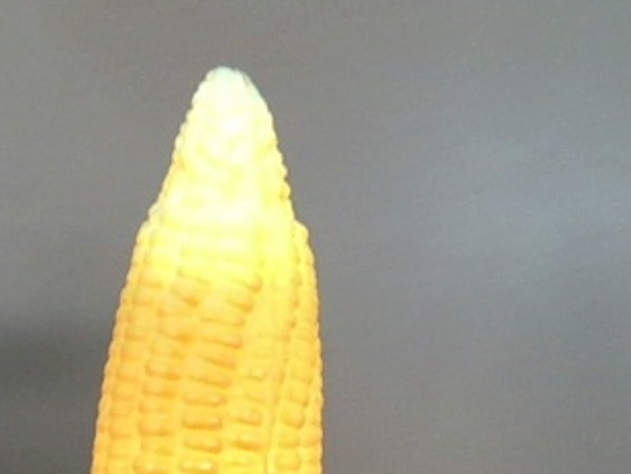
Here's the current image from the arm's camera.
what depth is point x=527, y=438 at 0.388 meters
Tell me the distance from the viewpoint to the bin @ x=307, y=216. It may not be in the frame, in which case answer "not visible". not visible
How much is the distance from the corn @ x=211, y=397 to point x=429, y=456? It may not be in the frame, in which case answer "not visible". 0.273 meters
